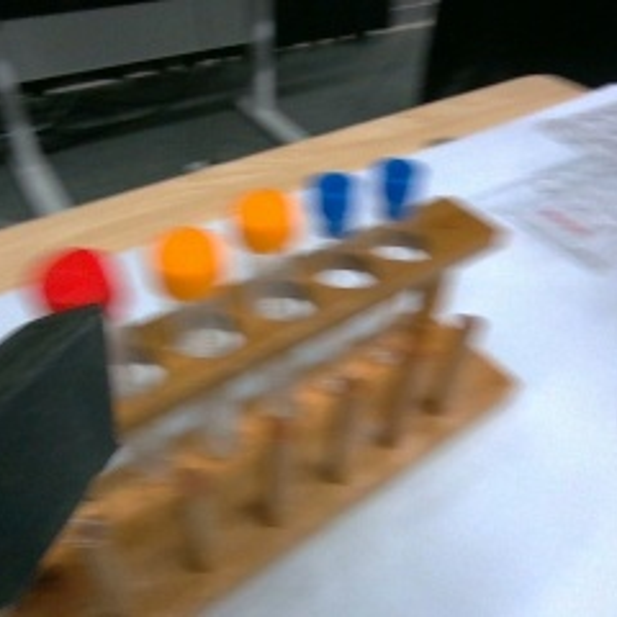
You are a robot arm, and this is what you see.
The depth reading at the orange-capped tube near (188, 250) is 6.2 inches.
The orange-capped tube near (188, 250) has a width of 0.7 inches.
